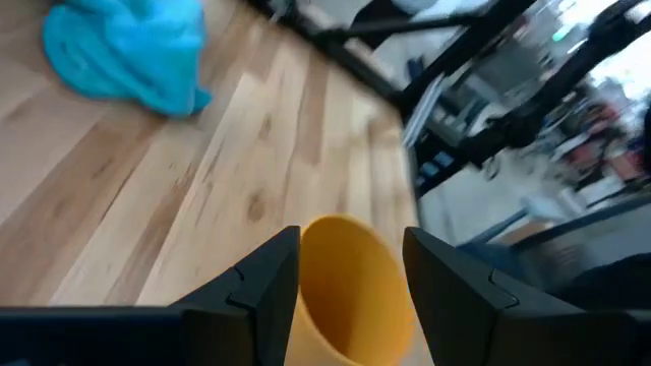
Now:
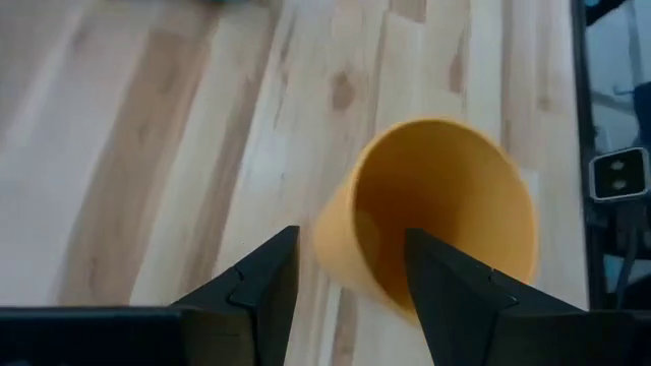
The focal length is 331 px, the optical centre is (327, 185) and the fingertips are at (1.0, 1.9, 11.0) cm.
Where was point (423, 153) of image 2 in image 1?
[334, 246]
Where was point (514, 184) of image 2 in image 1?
[397, 276]
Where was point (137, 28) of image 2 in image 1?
[81, 120]
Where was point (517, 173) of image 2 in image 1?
[400, 270]
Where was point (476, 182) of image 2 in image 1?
[371, 275]
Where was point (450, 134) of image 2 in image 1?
[354, 232]
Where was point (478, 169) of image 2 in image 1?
[372, 265]
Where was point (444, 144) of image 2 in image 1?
[349, 241]
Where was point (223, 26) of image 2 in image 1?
[161, 137]
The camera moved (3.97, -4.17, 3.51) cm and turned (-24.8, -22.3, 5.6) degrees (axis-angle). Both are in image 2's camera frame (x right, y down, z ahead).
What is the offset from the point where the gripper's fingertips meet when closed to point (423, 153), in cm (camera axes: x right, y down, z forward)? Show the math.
In image 1: (334, 246)
Lens distortion: small
Corrected for the turn = (334, 246) rotated by (24.8, 22.3, -5.6) degrees = (474, 89)
Disparity in y = 89 − 153 = -64 px
Pixels from centre = 89 − 185 = -96 px
Depth = (focal length × move down − pixels from centre × move ahead) / disparity = (331 × (-4.17) − (-96) × 3.51) / (-64) = (-1380.27 − (-336.96)) / (-64) = -1043.31 / (-64) = 16.3 cm
Right of the camera = (x − centre x) × depth / focal length = (423 − 327) × 16.3 / 331 = 4.7 cm
Down from the camera = (y − centre y) × depth / focal length = (153 − 185) × 16.3 / 331 = -1.6 cm
From the fingertips = (right, down, depth) − fingertips = (4.7, -1.6, 16.3) − (1.0, 1.9, 11.0) = (3.7, -3.5, 5.3) cm
Between the fingers? no
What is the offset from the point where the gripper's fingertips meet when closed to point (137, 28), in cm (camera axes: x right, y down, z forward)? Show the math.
In image 1: (81, 120)
Lens distortion: small
Corrected for the turn = (81, 120) rotated by (24.8, 22.3, -5.6) degrees = (209, -4)
Disparity in x = 209 − 137 = 72 px
Pixels from centre = 209 − 327 = -118 px
Depth = (focal length × move right − pixels from centre × move ahead) / disparity = (331 × 3.97 − (-118) × 3.51) / 72 = (1314.07 − (-414.18)) / 72 = 1728.25 / 72 = 24.0 cm
Right of the camera ≈ -14.0 cm
Down from the camera ≈ -11.5 cm
From the fingertips = (right, down, depth) − fingertips = (-14.0, -11.5, 24.0) − (1.0, 1.9, 11.0) = (-15.0, -13.4, 13.0) cm
Between the fingers? no
